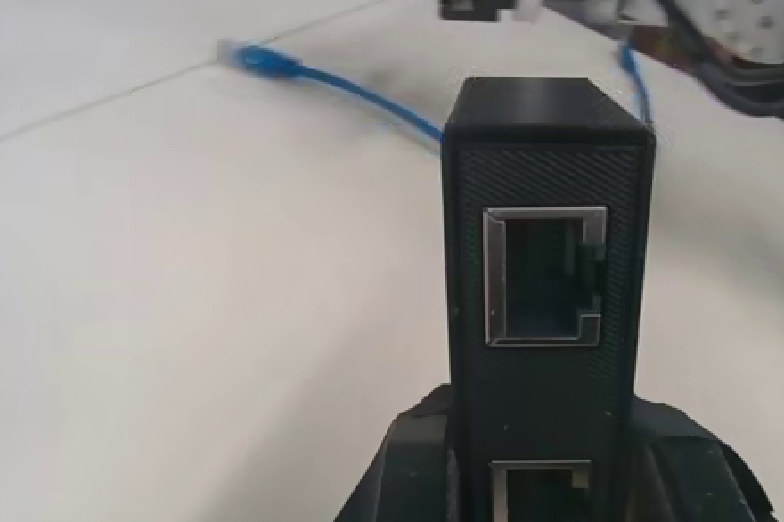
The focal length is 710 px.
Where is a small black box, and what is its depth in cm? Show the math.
Pixel: (547, 163)
Edge pixels: (450, 338), (635, 342)
Size in the image = sqrt((635 - 450)**2 + (342 - 338)**2) = 185 px
Physical size ~ 2.0 cm
Distance from the camera = focal length * physical size / size in the image = 710 * 2.0 / 185 = 7.7 cm
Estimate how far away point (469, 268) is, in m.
0.074
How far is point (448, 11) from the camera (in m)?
0.324
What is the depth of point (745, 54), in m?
0.302
